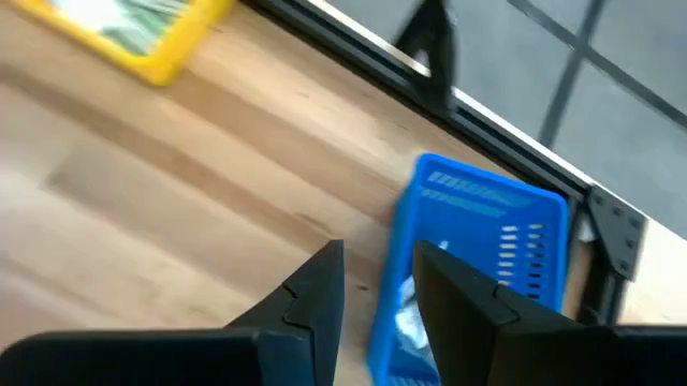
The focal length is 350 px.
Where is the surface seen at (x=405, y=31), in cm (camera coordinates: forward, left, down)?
(29.1, -4.6, -13.6)

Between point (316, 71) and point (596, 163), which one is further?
point (596, 163)

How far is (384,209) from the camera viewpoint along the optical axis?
0.854 ft

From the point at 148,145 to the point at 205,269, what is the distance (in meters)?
0.090

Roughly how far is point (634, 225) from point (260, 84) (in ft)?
1.061

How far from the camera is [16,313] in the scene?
0.192m

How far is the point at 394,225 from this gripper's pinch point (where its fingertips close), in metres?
0.149

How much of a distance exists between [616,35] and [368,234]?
1988 millimetres

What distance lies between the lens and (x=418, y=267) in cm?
9.7

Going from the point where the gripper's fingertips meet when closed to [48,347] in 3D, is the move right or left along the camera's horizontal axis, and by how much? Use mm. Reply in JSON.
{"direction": "left", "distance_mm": 41}

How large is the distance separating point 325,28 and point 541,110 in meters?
1.413

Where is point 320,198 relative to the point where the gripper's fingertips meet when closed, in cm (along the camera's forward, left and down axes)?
(14.1, 3.2, -1.5)

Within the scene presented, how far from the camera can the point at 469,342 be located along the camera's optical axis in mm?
68

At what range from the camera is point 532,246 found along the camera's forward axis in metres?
0.247

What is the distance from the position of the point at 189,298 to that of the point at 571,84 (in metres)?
1.731

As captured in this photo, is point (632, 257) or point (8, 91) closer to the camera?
point (8, 91)

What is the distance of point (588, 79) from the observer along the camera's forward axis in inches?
59.52

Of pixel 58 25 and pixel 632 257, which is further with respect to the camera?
pixel 632 257

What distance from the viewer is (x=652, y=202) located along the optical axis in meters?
1.466

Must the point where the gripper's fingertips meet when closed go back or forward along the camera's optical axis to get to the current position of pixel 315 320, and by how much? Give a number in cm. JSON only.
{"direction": "back", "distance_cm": 4.8}

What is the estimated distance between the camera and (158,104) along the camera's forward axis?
0.233m

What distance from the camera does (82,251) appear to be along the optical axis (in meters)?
0.206

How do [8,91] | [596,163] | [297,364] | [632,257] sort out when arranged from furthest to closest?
1. [596,163]
2. [632,257]
3. [8,91]
4. [297,364]

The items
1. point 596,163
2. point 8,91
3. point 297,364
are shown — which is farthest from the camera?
point 596,163

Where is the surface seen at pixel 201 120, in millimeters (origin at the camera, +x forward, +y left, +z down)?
(239, 103, -50)

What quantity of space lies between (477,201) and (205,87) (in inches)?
8.31

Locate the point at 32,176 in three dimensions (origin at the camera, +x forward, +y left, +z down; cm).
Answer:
(20.7, 19.1, -1.0)
